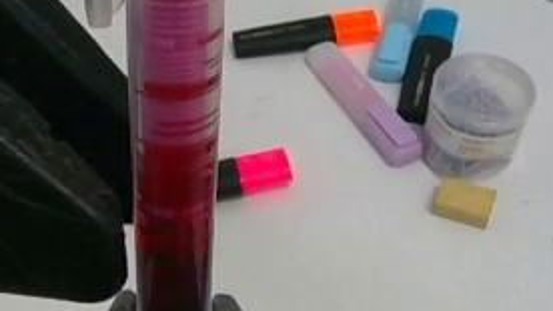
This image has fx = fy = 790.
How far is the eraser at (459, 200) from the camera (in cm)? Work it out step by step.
Physical size ≈ 3.1 cm
Opposite edges: (437, 194), (491, 210)
Size in the image = √((491 - 437)² + (210 - 194)²) = 56 px
Distance = focal length · physical size / size in the image = 790 · 3.1 / 56 = 43.7 cm
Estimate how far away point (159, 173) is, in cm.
8.8
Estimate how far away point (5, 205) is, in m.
0.089
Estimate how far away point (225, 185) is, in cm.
48.2
